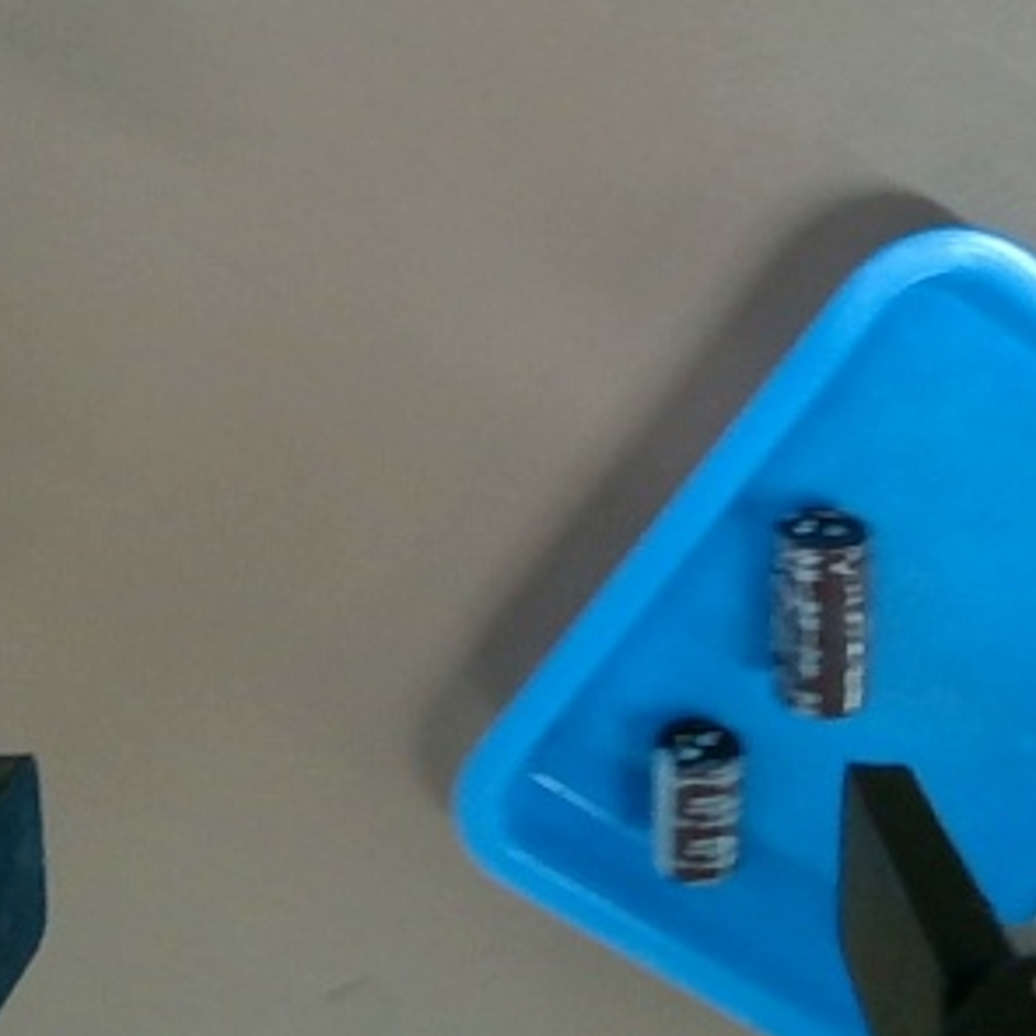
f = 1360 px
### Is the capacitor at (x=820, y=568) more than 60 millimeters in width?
No.

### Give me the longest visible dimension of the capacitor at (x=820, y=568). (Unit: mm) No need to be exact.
Maybe 65 millimeters.

